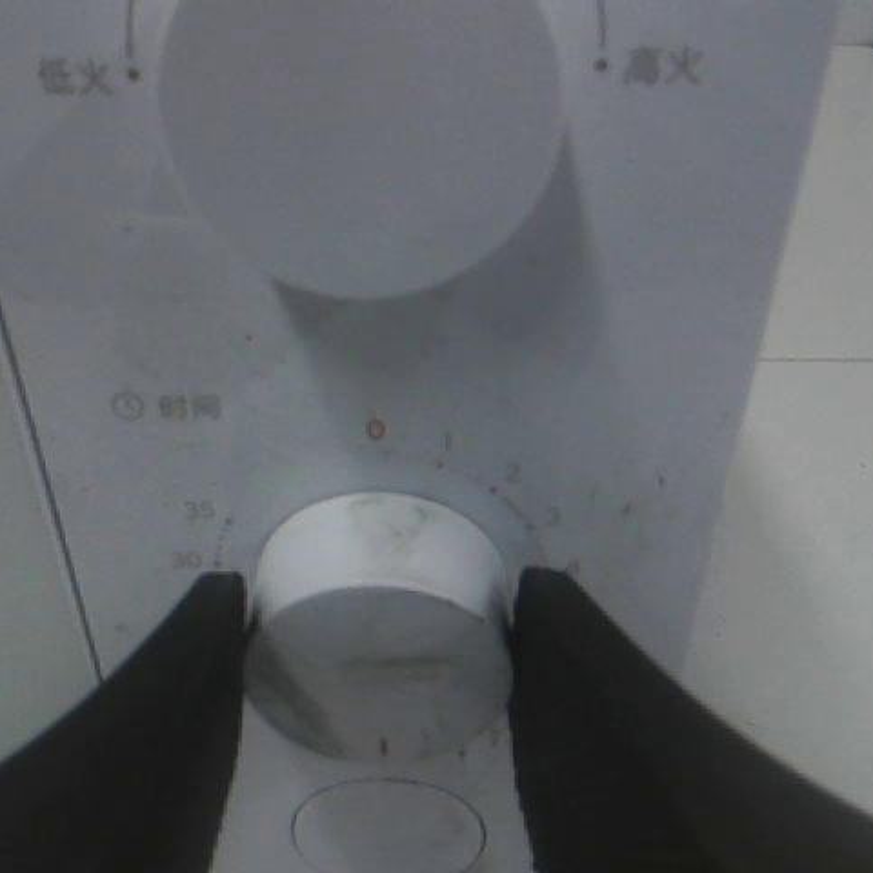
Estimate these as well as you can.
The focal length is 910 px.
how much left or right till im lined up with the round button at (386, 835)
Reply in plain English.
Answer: I'd say 0.1 inches to the right.
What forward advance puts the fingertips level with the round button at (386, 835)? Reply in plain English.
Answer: 1.1 inches.
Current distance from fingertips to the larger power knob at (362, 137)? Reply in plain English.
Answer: 2.6 inches from the fingertips.
